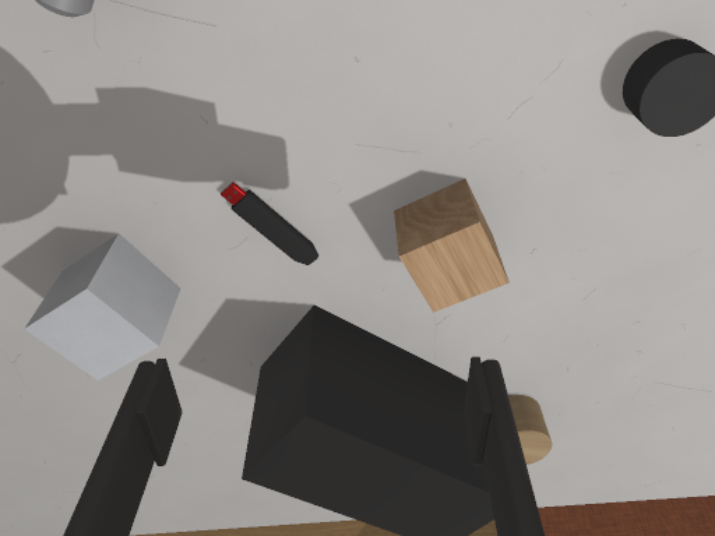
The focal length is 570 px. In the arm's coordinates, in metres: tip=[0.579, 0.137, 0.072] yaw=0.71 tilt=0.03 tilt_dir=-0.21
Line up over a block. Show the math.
Block: pixel (448, 246)
Going straight down, the gripper lands at: (331, 192)
Gap right in the image: about 0.044 m
Gap up in the image: about -0.005 m
Image right, in the arm's axes = (cos(yaw), sin(yaw)) = (cos(0.71), sin(0.71)) = (0.758, 0.652)
Image up, in the arm's axes = (-sin(yaw), cos(yaw)) = (-0.652, 0.758)
Move = gap right * image right + gap up * image up = 0.044 * (0.758, 0.652) + (-0.005) * (-0.652, 0.758) = (0.037, 0.025) m
New position = tip + move = (0.579, 0.137) + (0.037, 0.025) = (0.616, 0.162) m
Distance to move = sqrt(0.037^2 + 0.025^2) = 0.045 m
Lined up before the move (within 0.02 m)? 0.045 >= 0.02, so no
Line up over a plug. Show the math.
Plug: pixel (270, 224)
Going straight down, the gripper lands at: (331, 192)
Gap right in the image: about -0.025 m
Gap up in the image: about -0.011 m
Image right, in the arm's axes = (cos(yaw), sin(yaw)) = (cos(0.71), sin(0.71)) = (0.758, 0.652)
Image up, in the arm's axes = (-sin(yaw), cos(yaw)) = (-0.652, 0.758)
Move = gap right * image right + gap up * image up = -0.025 * (0.758, 0.652) + (-0.011) * (-0.652, 0.758) = (-0.012, -0.025) m
New position = tip + move = (0.579, 0.137) + (-0.012, -0.025) = (0.567, 0.112) m
Distance to move = sqrt((-0.012)^2 + (-0.025)^2) = 0.028 m
Lined up before the move (within 0.02 m)? 0.028 >= 0.02, so no
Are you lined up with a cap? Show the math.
Cap: pixel (672, 88)
Going straight down, the gripper lands at: (331, 192)
Gap right in the image: about 0.117 m
Gap up in the image: about 0.046 m
Image right, in the arm's axes = (cos(yaw), sin(yaw)) = (cos(0.71), sin(0.71)) = (0.758, 0.652)
Image up, in the arm's axes = (-sin(yaw), cos(yaw)) = (-0.652, 0.758)
Move = gap right * image right + gap up * image up = 0.117 * (0.758, 0.652) + 0.046 * (-0.652, 0.758) = (0.059, 0.111) m
New position = tip + move = (0.579, 0.137) + (0.059, 0.111) = (0.638, 0.248) m
Distance to move = sqrt(0.059^2 + 0.111^2) = 0.126 m
Lined up (within 0.02 m)? 0.126 >= 0.02, so no
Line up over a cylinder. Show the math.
Cylinder: pixel (531, 427)
Going straight down, the gripper lands at: (331, 192)
Gap right in the image: about 0.098 m
Gap up in the image: about -0.129 m
Image right, in the arm's axes = (cos(yaw), sin(yaw)) = (cos(0.71), sin(0.71)) = (0.758, 0.652)
Image up, in the arm's axes = (-sin(yaw), cos(yaw)) = (-0.652, 0.758)
Move = gap right * image right + gap up * image up = 0.098 * (0.758, 0.652) + (-0.129) * (-0.652, 0.758) = (0.158, -0.034) m
New position = tip + move = (0.579, 0.137) + (0.158, -0.034) = (0.737, 0.103) m
Distance to move = sqrt(0.158^2 + (-0.034)^2) = 0.162 m
Lined up before the move (within 0.02 m)? 0.162 >= 0.02, so no
